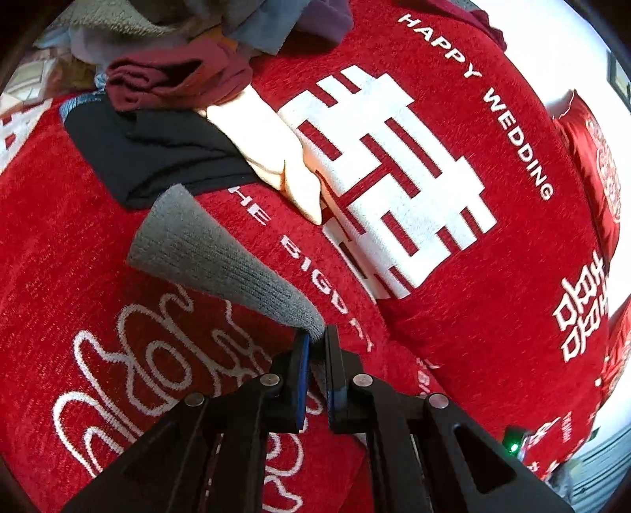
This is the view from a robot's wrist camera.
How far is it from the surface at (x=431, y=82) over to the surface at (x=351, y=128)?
About 6.4 inches.
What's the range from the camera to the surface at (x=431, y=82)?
About 10.5 inches.
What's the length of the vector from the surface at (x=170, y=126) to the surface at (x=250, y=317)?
About 7.4 inches.
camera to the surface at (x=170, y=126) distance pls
About 6.5 inches.
